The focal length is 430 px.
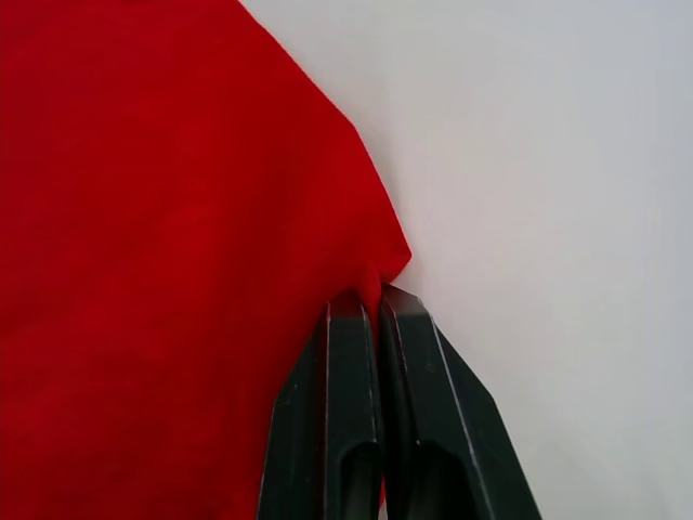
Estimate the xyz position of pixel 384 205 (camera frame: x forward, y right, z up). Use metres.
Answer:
(0.105, 0.009, 0.013)

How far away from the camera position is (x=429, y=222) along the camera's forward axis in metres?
0.108

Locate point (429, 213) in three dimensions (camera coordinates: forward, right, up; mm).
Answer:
(108, 21, 11)

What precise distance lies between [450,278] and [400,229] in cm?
1.8

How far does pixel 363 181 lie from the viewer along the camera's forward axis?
0.105 meters

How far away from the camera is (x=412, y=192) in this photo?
0.109 metres

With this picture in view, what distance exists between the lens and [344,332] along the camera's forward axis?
71 millimetres

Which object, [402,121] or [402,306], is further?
[402,121]

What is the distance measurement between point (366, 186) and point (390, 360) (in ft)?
0.164

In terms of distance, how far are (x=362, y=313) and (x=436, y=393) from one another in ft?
0.066

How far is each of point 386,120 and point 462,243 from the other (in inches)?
1.53

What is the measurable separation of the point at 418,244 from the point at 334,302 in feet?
0.119

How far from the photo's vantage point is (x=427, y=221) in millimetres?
108

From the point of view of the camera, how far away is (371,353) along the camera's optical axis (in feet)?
0.221

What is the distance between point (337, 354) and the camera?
0.218 feet

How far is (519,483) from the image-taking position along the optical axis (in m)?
0.054

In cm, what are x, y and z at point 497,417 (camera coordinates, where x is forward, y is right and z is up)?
(6.0, 2.1, -2.3)

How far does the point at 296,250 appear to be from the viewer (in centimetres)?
9.7

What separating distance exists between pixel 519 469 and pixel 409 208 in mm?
67
